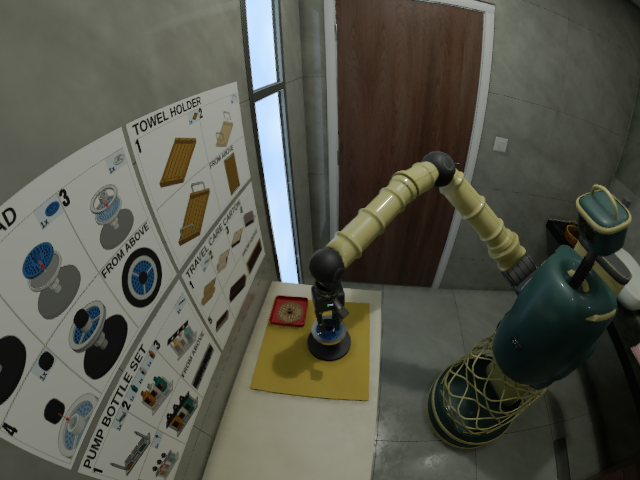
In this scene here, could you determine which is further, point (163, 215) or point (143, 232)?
point (163, 215)

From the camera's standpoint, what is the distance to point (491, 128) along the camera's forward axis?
1.294 meters

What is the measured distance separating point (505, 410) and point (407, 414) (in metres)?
0.580

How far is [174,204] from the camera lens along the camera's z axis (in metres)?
0.478

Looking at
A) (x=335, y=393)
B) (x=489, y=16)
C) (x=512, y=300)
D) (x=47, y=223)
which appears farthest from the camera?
(x=512, y=300)

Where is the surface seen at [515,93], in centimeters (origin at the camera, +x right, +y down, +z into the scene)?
(109.7, -82.2, 112.9)

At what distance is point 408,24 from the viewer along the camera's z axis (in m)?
1.059

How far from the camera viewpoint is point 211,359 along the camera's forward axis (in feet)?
2.091

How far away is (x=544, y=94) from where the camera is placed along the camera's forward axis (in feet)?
3.515

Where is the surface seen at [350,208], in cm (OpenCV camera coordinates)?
(20.1, -20.8, 181.2)

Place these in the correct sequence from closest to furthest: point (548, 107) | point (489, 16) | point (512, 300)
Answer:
point (489, 16) → point (548, 107) → point (512, 300)

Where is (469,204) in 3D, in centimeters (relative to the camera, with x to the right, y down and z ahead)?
(47.3, -11.2, 78.5)

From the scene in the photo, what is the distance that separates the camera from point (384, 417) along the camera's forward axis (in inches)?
53.18

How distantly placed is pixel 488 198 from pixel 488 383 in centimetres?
114.5

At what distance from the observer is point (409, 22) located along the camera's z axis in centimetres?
105.1

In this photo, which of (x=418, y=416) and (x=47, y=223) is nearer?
(x=47, y=223)

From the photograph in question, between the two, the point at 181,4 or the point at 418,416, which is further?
the point at 418,416

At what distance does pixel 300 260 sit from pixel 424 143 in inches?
39.59

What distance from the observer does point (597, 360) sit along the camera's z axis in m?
1.181

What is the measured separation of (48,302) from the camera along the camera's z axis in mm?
214

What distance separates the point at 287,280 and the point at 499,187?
1440 millimetres

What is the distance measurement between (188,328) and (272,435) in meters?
0.396

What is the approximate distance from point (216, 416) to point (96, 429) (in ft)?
1.483
